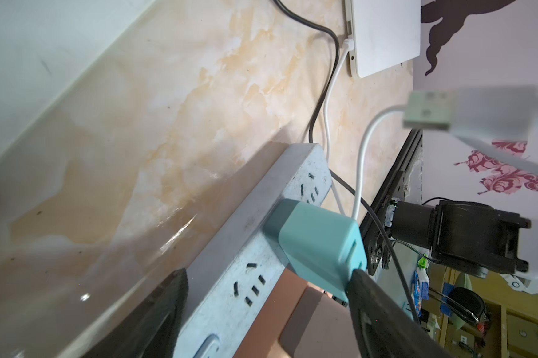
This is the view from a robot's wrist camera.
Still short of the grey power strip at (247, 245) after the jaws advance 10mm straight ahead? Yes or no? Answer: Yes.
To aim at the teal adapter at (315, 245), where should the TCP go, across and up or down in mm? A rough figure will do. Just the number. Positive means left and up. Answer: -25, 11
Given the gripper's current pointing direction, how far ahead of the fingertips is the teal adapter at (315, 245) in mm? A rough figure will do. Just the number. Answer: 12
